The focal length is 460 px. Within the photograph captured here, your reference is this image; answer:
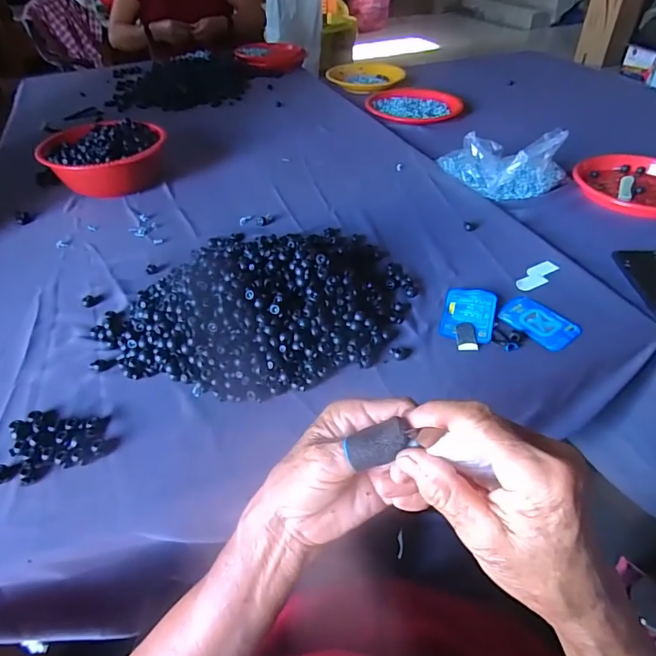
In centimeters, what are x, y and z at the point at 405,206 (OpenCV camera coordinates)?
(14.3, -22.4, 84.7)

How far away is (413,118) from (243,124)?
1.458 feet

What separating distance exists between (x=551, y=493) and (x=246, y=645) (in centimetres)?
21.4

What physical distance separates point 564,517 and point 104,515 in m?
0.405

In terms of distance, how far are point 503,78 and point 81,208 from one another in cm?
130.4

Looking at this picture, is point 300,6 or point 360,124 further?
point 300,6

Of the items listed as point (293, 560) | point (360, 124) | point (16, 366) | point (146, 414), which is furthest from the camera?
point (360, 124)

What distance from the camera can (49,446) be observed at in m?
0.486

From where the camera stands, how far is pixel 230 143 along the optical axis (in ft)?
3.559

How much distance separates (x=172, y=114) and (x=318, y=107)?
1.293 ft

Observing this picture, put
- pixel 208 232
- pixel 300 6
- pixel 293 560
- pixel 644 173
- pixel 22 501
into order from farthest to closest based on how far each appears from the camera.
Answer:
pixel 300 6 > pixel 644 173 > pixel 208 232 > pixel 22 501 > pixel 293 560

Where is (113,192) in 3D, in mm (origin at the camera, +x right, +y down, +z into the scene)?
(-412, -260, 883)

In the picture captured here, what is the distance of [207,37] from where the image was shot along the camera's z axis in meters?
1.673

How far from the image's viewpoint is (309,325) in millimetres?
573

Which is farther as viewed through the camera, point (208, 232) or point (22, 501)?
point (208, 232)

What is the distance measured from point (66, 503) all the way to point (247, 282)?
1.001ft

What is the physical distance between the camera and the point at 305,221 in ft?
2.678

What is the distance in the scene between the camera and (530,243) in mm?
749

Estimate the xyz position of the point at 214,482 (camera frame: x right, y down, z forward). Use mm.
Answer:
(-119, 162, 483)

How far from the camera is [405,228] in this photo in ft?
2.594

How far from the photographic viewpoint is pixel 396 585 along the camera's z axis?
0.369 metres

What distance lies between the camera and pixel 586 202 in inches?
33.77

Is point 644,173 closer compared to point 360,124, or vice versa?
point 644,173
